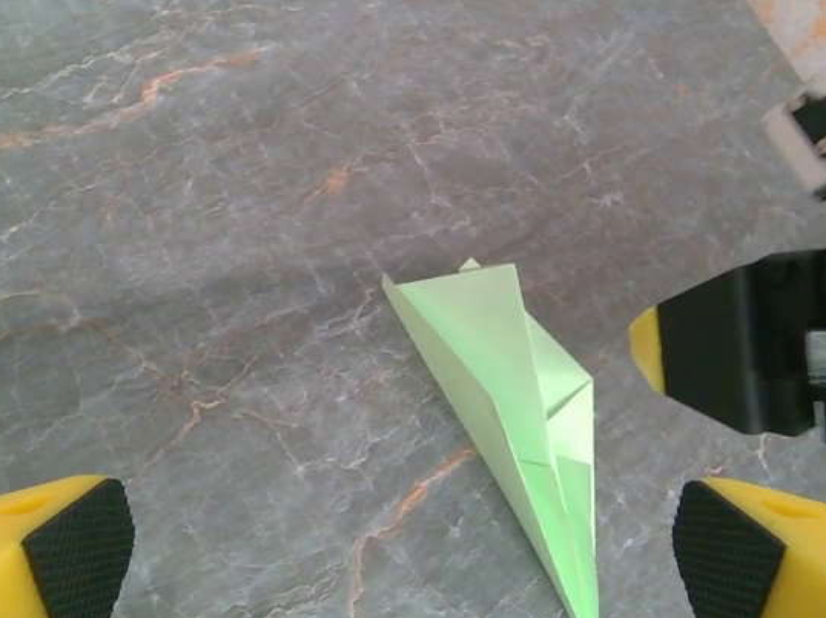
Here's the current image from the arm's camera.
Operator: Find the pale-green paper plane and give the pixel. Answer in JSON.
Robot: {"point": [518, 419]}
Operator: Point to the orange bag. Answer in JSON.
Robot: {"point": null}
